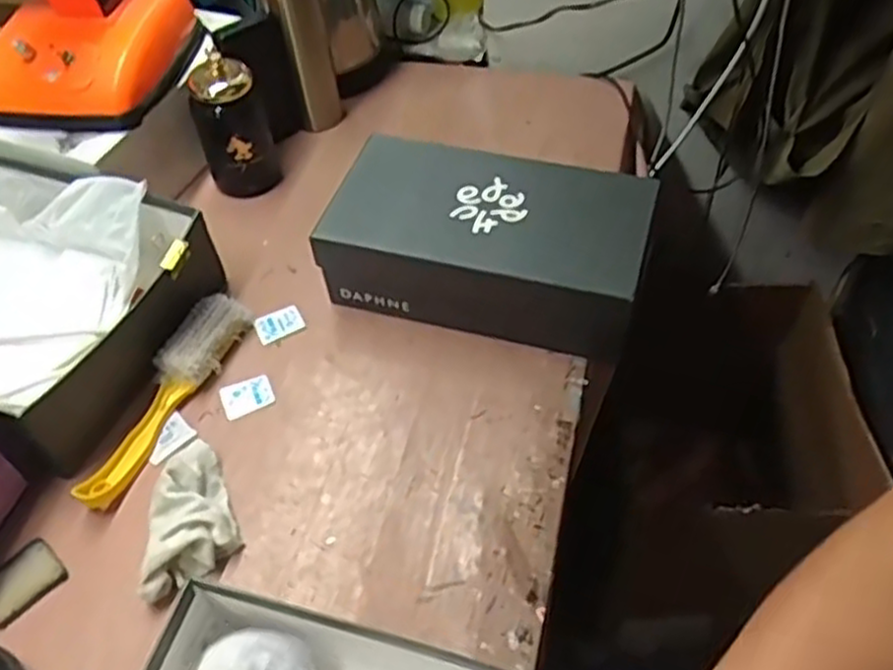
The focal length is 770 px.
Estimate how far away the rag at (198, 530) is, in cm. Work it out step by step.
Opposite edges: (200, 438), (148, 603)
True span ≈ 14.1 cm
Span in pixels = √((200 − 148)² + (603 − 438)²) = 173 px
Depth = focal length × true span ÷ span in pixels = 770 × 14.1 ÷ 173 = 62.8 cm
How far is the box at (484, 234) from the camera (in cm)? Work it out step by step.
Opposite edges: (325, 207), (640, 275)
True span ≈ 31.1 cm
Span in pixels = √((640 − 325)² + (275 − 207)²) = 322 px
Depth = focal length × true span ÷ span in pixels = 770 × 31.1 ÷ 322 = 74.4 cm
